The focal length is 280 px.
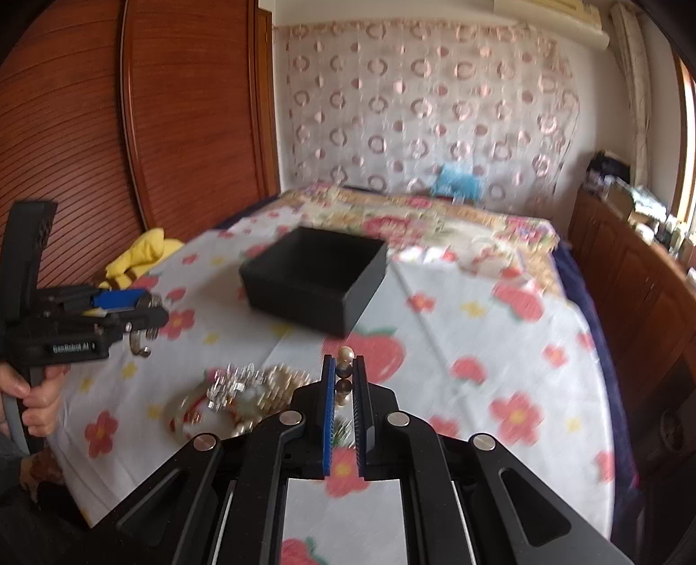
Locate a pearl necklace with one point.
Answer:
(344, 355)

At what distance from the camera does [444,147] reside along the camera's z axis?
180.4 cm

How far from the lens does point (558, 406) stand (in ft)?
0.61

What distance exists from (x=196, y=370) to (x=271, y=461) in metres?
0.23

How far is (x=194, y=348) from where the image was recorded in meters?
0.26

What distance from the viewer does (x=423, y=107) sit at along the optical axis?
1.67 meters

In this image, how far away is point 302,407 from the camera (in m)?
0.09

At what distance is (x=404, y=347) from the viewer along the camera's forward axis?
265 millimetres

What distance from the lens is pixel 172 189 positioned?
33.83 inches

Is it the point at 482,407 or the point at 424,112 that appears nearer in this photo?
the point at 482,407

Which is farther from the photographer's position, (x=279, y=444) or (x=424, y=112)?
(x=424, y=112)

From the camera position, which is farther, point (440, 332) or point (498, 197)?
point (498, 197)

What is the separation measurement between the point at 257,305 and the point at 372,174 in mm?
2033

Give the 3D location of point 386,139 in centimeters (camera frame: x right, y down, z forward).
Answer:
(29.3, -109.7, 190.4)

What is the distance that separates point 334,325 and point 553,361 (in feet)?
0.81

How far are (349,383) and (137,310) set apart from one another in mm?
167

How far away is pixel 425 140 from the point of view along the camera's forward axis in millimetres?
1815

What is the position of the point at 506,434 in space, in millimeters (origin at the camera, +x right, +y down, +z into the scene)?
(134, 125, 177)
